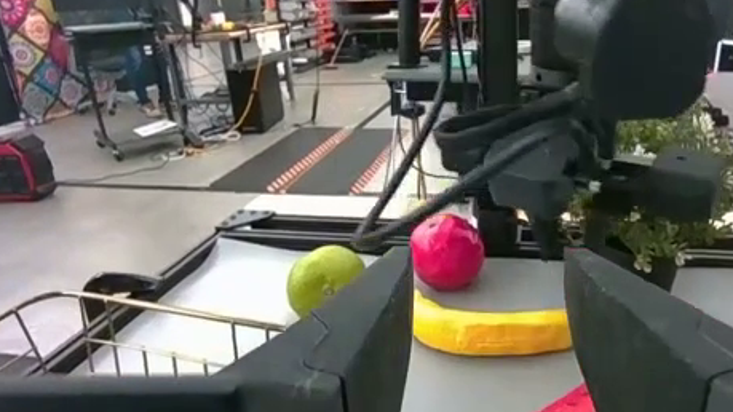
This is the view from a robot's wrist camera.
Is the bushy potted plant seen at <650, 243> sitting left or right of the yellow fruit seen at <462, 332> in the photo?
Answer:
right
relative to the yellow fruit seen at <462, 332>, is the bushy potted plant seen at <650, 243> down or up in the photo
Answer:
up
